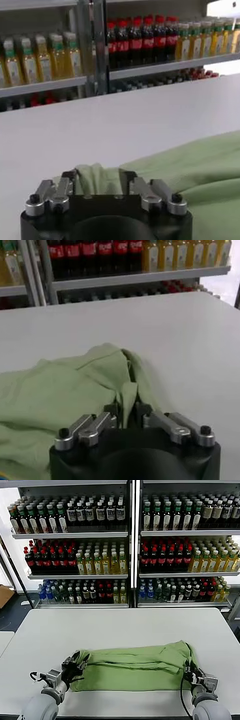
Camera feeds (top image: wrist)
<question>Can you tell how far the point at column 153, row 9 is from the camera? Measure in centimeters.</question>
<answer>Approx. 144.0 centimeters</answer>
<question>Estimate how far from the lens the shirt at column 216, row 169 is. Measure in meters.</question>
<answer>Approx. 0.270 meters</answer>
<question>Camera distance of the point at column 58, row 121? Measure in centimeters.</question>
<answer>Approx. 42.4 centimeters</answer>
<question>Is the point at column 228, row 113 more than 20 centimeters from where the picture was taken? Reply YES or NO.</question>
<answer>YES</answer>
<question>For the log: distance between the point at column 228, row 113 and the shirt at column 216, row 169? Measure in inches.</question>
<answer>Approx. 8.7 inches</answer>
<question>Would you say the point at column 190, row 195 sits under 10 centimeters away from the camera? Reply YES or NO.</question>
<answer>NO</answer>
